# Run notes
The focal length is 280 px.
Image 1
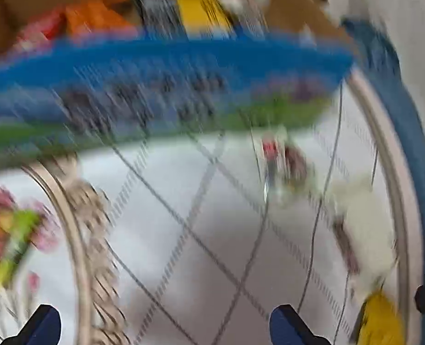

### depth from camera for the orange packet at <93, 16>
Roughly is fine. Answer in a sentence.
The z-distance from the camera to the orange packet at <93, 16> is 26 cm.

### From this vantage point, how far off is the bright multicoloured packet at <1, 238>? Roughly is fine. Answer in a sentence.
Looking through the camera, the bright multicoloured packet at <1, 238> is about 17 cm away.

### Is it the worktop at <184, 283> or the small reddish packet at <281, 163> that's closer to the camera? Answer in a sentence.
Between the worktop at <184, 283> and the small reddish packet at <281, 163>, the lens is nearest to the worktop.

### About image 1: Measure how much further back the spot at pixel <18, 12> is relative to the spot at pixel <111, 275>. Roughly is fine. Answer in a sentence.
Behind the spot at pixel <111, 275>, at a greater camera distance, sits the spot at pixel <18, 12>, by 7 cm.

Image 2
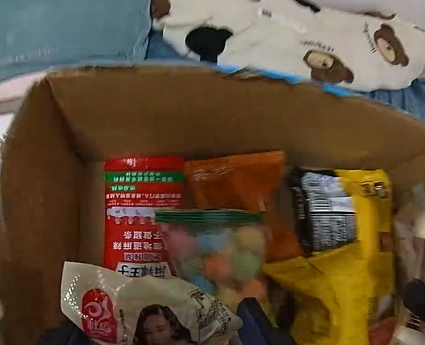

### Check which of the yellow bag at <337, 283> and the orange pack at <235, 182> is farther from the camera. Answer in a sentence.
In terms of distance to the camera, between the yellow bag at <337, 283> and the orange pack at <235, 182> the larger belongs to the orange pack.

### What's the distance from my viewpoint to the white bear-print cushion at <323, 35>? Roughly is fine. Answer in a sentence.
The depth of the white bear-print cushion at <323, 35> is 80 cm.

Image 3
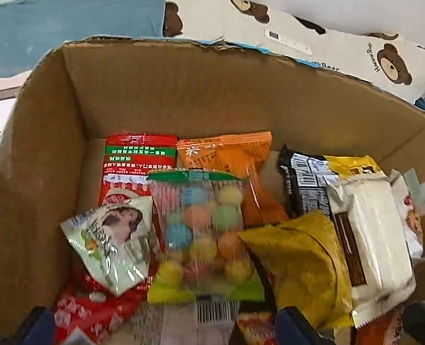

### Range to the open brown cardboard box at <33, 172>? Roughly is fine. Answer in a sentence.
The open brown cardboard box at <33, 172> lies at roughly 13 cm from the camera.

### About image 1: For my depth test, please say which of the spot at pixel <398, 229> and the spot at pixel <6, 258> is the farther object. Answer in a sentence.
Comparing the spot at pixel <398, 229> with the spot at pixel <6, 258>, the object at greater depth is the spot at pixel <398, 229>.

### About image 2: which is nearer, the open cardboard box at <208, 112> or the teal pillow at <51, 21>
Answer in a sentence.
Weighing the open cardboard box at <208, 112> against the teal pillow at <51, 21> for camera distance, the nearer is the open cardboard box.

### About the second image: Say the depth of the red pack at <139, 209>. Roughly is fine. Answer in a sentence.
Relative to the camera, the red pack at <139, 209> sits at a depth of 19 cm.

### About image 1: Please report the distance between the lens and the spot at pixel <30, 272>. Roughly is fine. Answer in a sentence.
The photo places the spot at pixel <30, 272> at a depth of 17 cm.

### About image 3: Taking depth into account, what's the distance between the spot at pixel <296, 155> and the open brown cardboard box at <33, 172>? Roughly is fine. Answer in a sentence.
The 3D distance between the spot at pixel <296, 155> and the open brown cardboard box at <33, 172> comes to 21 cm.

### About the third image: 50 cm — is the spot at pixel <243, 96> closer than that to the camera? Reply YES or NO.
YES.

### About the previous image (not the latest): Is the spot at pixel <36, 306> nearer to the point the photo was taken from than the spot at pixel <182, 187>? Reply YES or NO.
YES.

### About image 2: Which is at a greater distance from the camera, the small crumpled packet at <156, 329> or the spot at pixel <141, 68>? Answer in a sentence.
Measured from the camera, the farther of the small crumpled packet at <156, 329> and the spot at pixel <141, 68> is the spot at pixel <141, 68>.

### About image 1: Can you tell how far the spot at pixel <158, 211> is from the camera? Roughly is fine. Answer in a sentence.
From where the picture was taken, the spot at pixel <158, 211> is about 21 cm away.

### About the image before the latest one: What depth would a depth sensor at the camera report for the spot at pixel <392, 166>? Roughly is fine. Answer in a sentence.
From the look of it, the spot at pixel <392, 166> is 27 cm from the camera.

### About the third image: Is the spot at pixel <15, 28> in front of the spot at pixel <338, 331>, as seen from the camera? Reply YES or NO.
NO.

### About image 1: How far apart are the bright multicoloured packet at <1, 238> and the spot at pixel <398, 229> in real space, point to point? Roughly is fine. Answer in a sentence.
Measured point to point, the bright multicoloured packet at <1, 238> and the spot at pixel <398, 229> are 37 cm apart.

